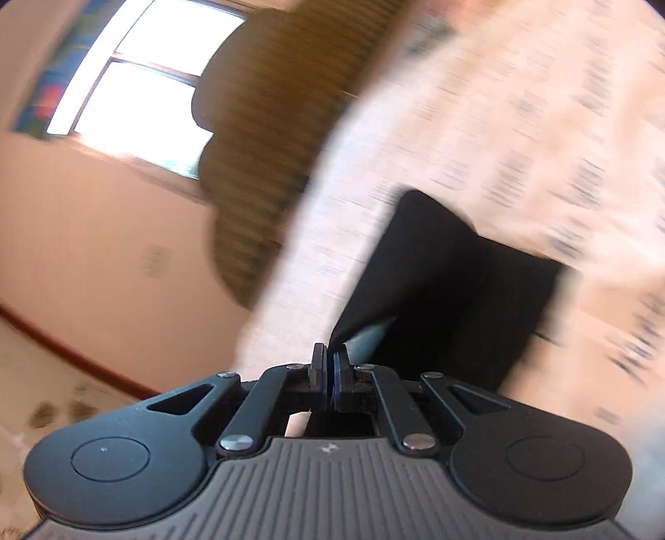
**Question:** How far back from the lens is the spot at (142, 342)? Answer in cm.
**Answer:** 146.4 centimetres

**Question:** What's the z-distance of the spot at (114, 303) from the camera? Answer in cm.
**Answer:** 138.2 centimetres

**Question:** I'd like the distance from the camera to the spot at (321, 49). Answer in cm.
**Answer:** 126.9 centimetres

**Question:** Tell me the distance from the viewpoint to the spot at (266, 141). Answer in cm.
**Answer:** 133.4 centimetres

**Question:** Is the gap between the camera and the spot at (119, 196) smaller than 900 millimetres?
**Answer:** No

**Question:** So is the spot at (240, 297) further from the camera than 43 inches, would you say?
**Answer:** Yes

